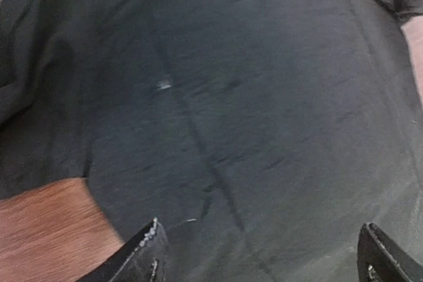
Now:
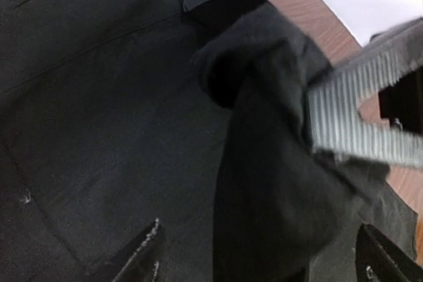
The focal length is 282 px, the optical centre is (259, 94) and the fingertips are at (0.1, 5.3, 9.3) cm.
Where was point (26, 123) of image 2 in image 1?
[177, 12]
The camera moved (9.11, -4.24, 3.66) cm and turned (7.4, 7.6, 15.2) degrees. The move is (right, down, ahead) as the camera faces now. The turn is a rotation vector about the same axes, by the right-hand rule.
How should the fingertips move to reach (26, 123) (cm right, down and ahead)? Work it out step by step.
Same point in image 1: (177, 12)
Lens distortion: too large to triangulate
Depth by eye ≈ 19.0 cm
Right of the camera ≈ -20.6 cm
Down from the camera ≈ 2.5 cm
From the fingertips = (right, down, depth) − fingertips = (-20.6, 2.5, 19.0) − (0.1, 5.3, 9.3) = (-20.7, -2.8, 9.7) cm
If I closed now, would that point be between the fingertips? no
